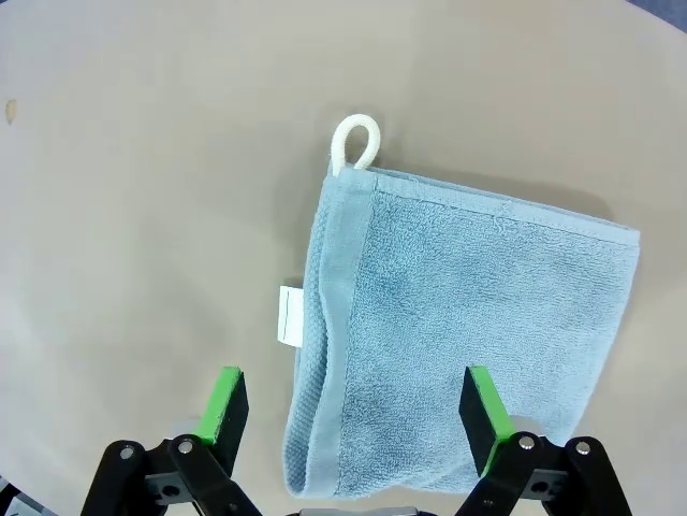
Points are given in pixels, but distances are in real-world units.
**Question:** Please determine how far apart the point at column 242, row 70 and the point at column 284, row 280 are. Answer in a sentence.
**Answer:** Taking depth into account, the point at column 242, row 70 and the point at column 284, row 280 are 11.4 centimeters apart.

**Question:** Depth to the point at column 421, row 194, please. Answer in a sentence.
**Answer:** The estimated depth of the point at column 421, row 194 from the camera is 17.3 centimeters.

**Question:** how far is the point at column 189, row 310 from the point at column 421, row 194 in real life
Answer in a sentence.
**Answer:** The estimated distance from the point at column 189, row 310 to the point at column 421, row 194 is 15.0 centimeters.

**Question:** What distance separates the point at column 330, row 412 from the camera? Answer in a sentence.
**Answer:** The camera sees the point at column 330, row 412 at a depth of 19.6 centimeters.

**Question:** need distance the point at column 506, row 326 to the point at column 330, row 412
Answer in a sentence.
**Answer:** Going straight from the point at column 506, row 326 to the point at column 330, row 412 covers 10.4 centimeters.

